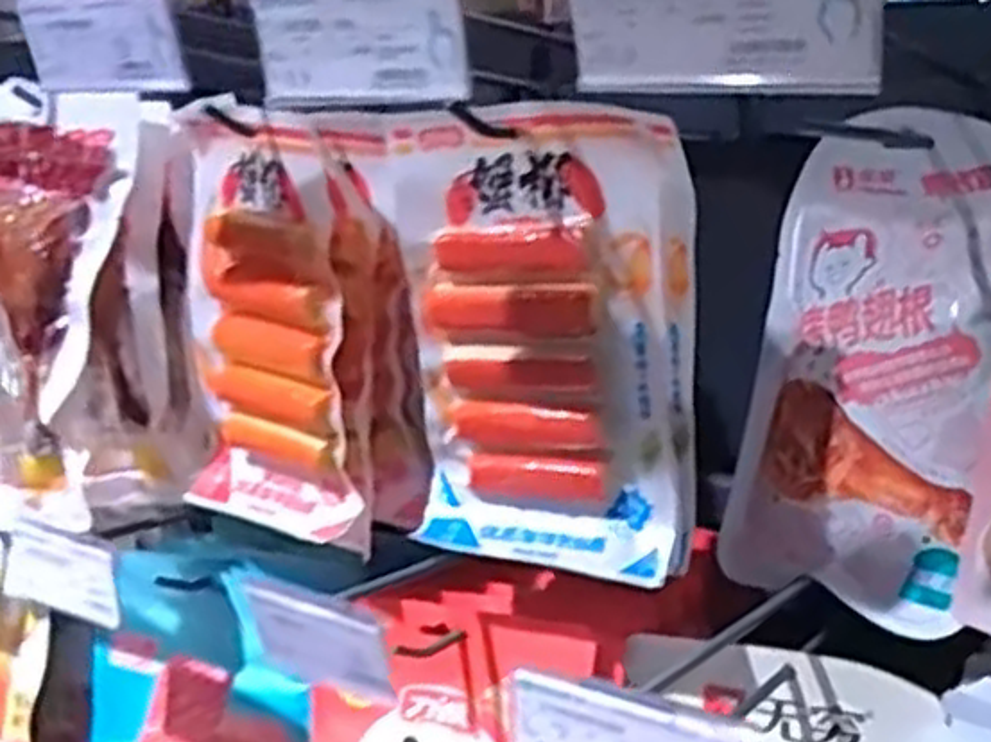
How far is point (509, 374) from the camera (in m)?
0.54
